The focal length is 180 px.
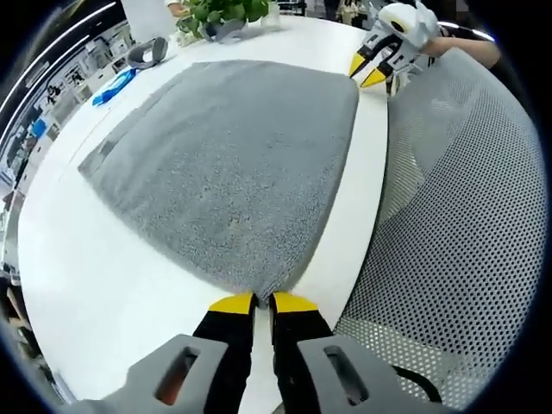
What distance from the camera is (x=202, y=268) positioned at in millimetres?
131

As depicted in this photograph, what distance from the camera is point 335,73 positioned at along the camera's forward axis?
0.847ft

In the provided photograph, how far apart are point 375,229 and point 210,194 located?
151 millimetres

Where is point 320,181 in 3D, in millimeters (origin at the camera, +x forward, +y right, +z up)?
(160, 46, 26)

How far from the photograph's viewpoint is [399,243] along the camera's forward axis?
0.120 m

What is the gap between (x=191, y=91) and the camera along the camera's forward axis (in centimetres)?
24.1

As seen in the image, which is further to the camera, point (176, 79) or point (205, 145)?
point (176, 79)

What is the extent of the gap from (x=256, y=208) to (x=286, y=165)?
5.1 cm

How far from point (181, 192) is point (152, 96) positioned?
284mm

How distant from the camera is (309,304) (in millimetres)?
87

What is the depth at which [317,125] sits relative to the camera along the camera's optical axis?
19.1cm

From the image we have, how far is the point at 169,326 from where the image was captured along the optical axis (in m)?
0.111

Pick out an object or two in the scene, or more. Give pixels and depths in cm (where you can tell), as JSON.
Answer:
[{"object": "white table", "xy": [77, 258]}, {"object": "potted plant", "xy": [220, 14]}, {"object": "grey towel", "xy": [233, 155], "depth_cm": 17.2}]

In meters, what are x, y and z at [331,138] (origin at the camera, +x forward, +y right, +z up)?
(0.182, 0.068, 0.079)

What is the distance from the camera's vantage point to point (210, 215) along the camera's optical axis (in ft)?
0.482

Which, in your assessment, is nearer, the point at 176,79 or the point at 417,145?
the point at 417,145

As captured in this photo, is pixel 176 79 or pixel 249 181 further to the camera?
pixel 176 79
